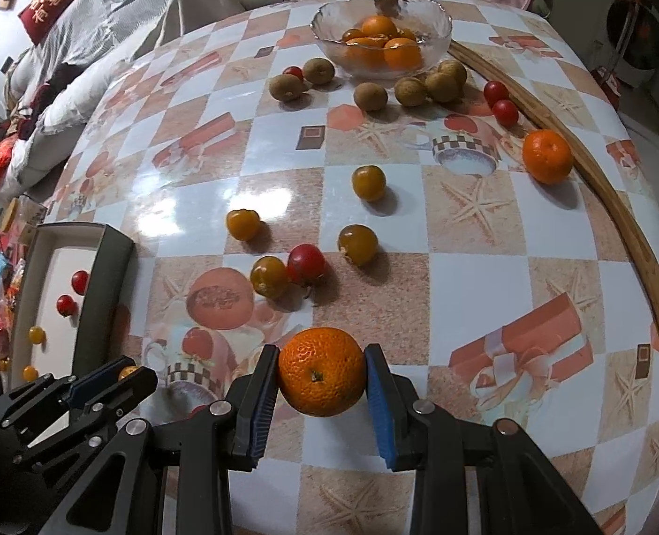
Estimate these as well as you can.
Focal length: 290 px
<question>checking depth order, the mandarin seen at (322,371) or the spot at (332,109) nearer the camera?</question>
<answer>mandarin seen at (322,371)</answer>
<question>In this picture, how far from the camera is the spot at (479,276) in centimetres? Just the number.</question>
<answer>15.1</answer>
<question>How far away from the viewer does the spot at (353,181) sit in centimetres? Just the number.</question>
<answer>16.8</answer>
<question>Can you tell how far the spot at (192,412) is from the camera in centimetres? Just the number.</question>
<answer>15.8</answer>
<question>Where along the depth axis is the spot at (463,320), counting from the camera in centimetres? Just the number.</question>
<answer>14.6</answer>
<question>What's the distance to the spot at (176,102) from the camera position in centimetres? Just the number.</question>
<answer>26.6</answer>
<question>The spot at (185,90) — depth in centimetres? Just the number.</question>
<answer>27.1</answer>
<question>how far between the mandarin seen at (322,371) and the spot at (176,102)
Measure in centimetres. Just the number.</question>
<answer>33.9</answer>
